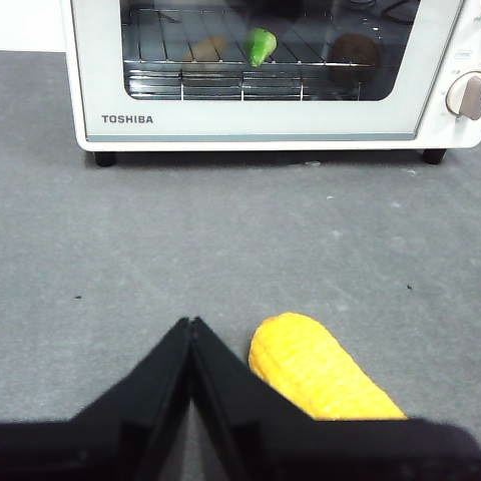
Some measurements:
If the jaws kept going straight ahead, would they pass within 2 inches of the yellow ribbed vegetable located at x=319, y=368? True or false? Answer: False
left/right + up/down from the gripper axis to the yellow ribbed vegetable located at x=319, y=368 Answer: Right by 2.2 inches / down by 2.0 inches
